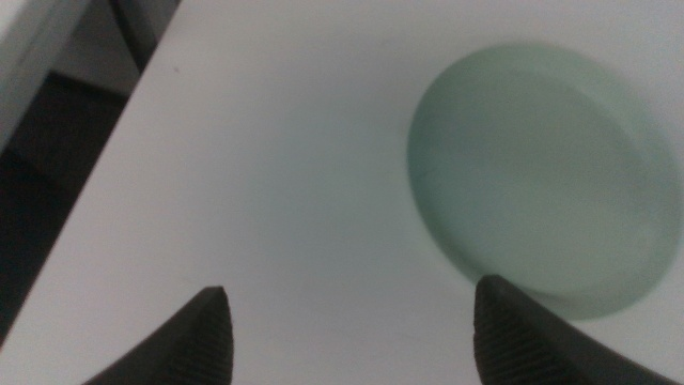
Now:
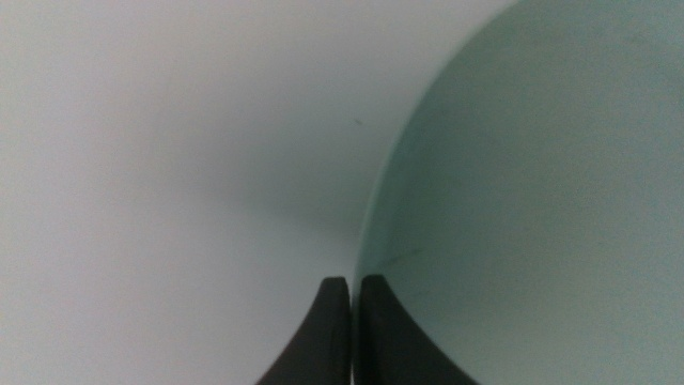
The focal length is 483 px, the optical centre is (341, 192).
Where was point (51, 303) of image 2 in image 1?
[263, 204]
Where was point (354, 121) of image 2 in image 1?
[399, 124]
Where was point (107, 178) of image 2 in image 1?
[285, 150]
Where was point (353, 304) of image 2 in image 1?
on the gripper
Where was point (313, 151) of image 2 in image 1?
[380, 138]
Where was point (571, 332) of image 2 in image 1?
[524, 228]
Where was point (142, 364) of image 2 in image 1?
[304, 233]
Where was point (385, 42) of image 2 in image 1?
[413, 87]
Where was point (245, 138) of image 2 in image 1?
[347, 132]
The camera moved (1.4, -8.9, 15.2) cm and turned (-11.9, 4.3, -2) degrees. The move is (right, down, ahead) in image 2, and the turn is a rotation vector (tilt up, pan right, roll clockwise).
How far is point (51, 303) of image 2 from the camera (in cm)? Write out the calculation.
In image 1: (263, 204)
Lens distortion: small
Corrected for the turn = (263, 204) rotated by (11.9, -4.3, 2) degrees = (225, 99)
Disparity in y = 99 - 303 = -204 px
Pixels from centre = 99 - 192 = -93 px
Depth = (focal length × move down - pixels from centre × move ahead) / disparity = (483 × (-8.9) - (-93) × 15.2) / (-204) = (-4298.7 - (-1413.6)) / (-204) = -2885.1 / (-204) = 14.1 cm
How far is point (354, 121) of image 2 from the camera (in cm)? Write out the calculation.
In image 1: (399, 124)
Lens distortion: small
Corrected for the turn = (399, 124) rotated by (11.9, -4.3, 2) degrees = (369, 19)
Disparity in y = 19 - 121 = -102 px
Pixels from centre = 19 - 192 = -173 px
Depth = (focal length × move down - pixels from centre × move ahead) / disparity = (483 × (-8.9) - (-173) × 15.2) / (-102) = (-4298.7 - (-2629.6)) / (-102) = -1669.1 / (-102) = 16.4 cm
